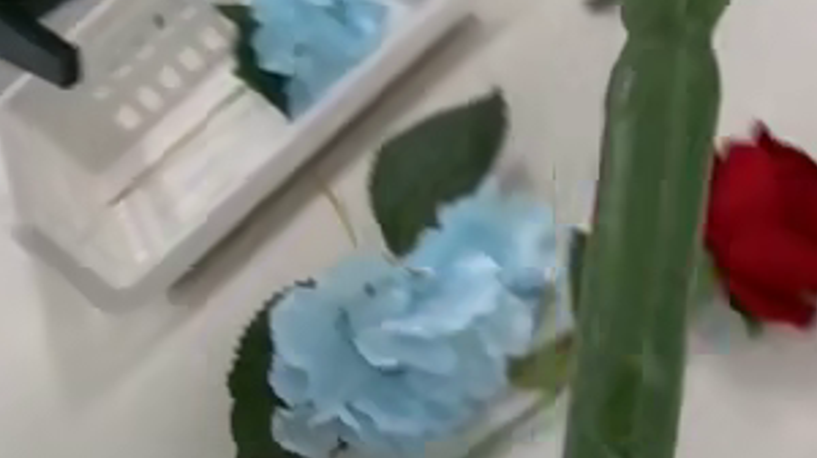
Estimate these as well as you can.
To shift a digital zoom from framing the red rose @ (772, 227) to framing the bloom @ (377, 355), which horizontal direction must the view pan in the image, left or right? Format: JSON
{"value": "left"}
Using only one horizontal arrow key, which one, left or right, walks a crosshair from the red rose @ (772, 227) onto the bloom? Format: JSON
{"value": "left"}
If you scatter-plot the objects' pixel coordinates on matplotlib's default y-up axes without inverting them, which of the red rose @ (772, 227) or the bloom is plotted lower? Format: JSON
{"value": "the red rose"}
